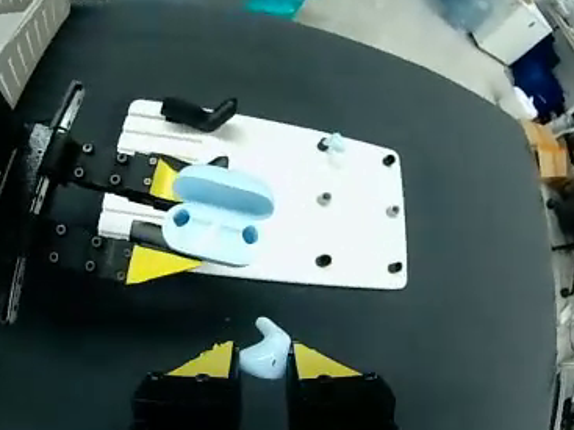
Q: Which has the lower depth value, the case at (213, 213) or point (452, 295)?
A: The case at (213, 213).
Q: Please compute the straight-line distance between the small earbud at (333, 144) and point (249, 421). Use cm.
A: 26.7 cm.
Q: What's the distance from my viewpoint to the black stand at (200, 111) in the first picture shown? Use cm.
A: 28.5 cm.
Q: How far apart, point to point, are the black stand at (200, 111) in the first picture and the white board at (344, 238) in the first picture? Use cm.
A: 18.1 cm.
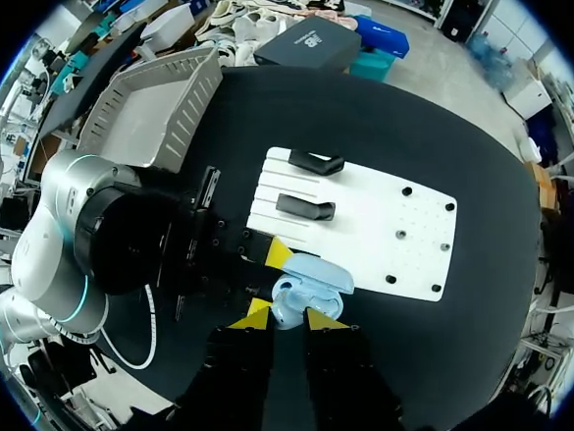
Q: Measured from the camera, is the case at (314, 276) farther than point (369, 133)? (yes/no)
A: No.
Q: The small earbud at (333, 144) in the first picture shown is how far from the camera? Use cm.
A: 31.1 cm.
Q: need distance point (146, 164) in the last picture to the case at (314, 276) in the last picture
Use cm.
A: 25.5 cm.
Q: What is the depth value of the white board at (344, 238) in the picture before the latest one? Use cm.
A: 31.5 cm.
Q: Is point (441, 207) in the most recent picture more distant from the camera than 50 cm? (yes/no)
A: No.
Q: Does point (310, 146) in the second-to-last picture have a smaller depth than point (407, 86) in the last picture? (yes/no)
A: Yes.
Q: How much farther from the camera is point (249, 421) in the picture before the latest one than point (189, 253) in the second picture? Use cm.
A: 10.1 cm.
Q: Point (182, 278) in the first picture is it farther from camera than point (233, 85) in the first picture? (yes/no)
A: No.
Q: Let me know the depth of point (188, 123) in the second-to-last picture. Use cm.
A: 28.4 cm.
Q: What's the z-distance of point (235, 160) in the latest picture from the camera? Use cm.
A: 29.5 cm.
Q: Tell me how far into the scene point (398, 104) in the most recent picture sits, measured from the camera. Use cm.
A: 28.3 cm.
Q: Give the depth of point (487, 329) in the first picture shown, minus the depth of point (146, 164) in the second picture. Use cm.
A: 12.7 cm.
